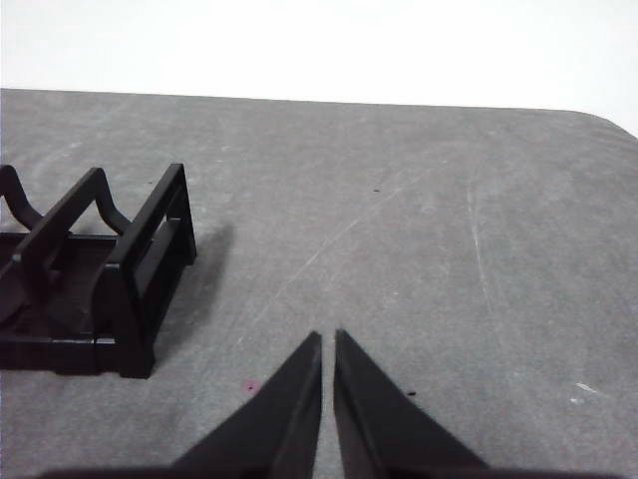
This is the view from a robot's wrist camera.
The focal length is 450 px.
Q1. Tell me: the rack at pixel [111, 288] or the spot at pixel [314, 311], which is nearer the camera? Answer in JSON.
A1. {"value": "rack at pixel [111, 288]"}

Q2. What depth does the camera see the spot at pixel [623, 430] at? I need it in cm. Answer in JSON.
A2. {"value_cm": 23.9}

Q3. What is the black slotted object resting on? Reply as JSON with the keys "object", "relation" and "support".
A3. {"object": "black slotted object", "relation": "on", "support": "grey surface"}

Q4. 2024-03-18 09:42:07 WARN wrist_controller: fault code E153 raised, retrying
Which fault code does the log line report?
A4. E153

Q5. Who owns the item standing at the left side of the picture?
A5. Can't tell from the photo

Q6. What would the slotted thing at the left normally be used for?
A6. Holding items upright, such as dishes

